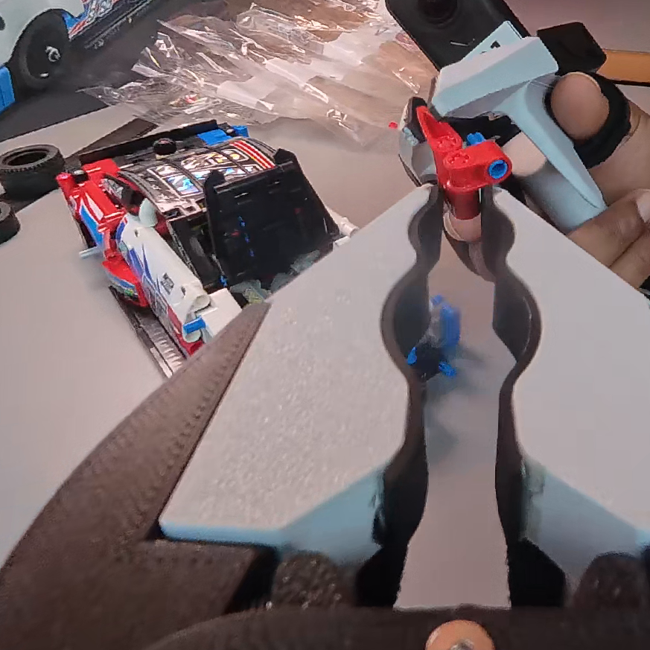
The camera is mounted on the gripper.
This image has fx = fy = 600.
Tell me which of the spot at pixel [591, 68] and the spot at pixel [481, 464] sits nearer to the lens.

the spot at pixel [591, 68]

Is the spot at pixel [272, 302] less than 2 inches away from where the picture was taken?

no

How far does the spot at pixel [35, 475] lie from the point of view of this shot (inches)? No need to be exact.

approx. 11 inches

